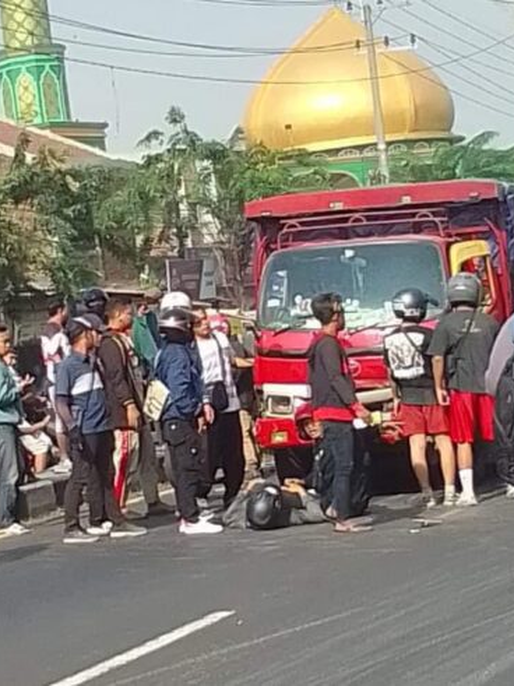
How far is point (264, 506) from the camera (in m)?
12.102
